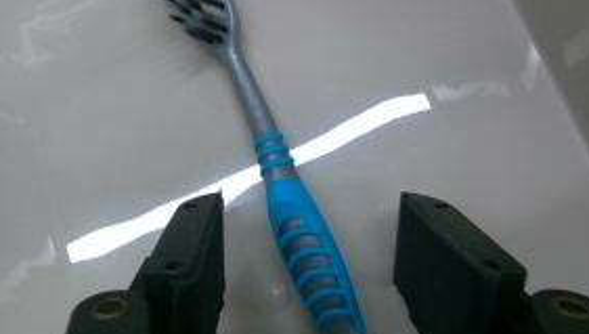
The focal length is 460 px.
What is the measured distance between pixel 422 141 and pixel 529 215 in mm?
32

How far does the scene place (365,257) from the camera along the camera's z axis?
0.113m

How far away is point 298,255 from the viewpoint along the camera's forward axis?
0.090m

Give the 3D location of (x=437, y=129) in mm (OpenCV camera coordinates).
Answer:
(36, -9, 119)

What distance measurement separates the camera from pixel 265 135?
11.4 centimetres

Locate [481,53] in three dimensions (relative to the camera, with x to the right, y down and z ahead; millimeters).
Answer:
(48, -29, 122)

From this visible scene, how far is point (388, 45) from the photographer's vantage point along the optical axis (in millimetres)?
123

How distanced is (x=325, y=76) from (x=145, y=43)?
0.164 feet

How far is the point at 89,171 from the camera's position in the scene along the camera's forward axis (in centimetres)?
11.9

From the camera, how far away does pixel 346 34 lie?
0.406 ft

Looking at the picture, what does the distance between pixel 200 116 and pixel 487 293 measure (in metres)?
0.083

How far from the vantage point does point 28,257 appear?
11.5cm

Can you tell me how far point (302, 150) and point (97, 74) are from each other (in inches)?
2.37

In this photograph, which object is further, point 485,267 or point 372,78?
point 372,78

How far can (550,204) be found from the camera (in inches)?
4.52

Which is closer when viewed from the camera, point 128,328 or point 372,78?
point 128,328

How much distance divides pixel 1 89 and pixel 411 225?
0.116m

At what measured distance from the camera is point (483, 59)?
122 millimetres

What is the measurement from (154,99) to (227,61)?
22mm

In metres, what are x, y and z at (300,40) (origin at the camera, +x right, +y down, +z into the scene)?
(0.001, -0.033, 0.124)
